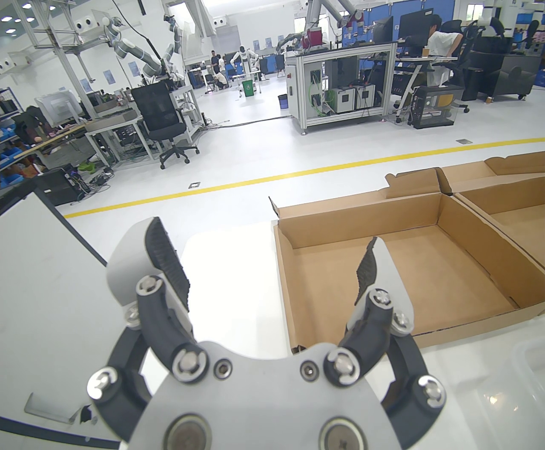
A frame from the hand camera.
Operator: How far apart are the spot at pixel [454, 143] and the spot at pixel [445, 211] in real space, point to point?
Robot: 263 cm
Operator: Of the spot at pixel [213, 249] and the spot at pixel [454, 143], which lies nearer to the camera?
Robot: the spot at pixel [213, 249]
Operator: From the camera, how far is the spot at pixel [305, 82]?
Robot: 253 cm
